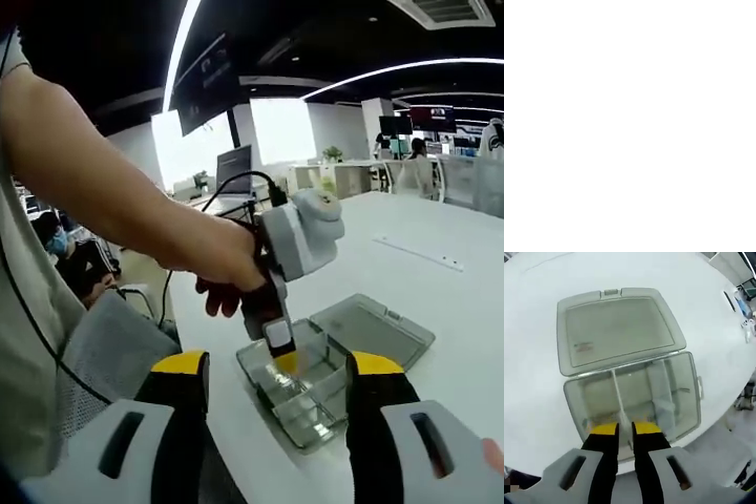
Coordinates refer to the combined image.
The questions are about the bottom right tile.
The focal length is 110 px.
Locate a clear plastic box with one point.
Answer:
(684, 403)

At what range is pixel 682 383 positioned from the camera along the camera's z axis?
0.163 meters

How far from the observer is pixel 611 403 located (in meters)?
0.154

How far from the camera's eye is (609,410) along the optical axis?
154 mm

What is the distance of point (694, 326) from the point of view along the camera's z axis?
19.3 centimetres

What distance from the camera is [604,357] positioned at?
0.419 feet

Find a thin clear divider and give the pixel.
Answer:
[619,396]

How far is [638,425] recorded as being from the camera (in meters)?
0.095

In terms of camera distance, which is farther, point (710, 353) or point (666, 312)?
point (710, 353)

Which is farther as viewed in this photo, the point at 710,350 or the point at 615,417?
the point at 710,350

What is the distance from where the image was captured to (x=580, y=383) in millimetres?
144

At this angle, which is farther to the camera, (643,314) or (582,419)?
(643,314)

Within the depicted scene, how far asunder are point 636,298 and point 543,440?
288 mm

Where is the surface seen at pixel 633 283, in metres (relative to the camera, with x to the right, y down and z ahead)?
(0.010, -0.187, 0.162)

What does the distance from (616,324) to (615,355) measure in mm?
46

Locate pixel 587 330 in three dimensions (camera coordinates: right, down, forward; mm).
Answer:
(-54, -59, 125)

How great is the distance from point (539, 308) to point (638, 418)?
0.858 ft

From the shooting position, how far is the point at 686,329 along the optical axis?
0.612 feet
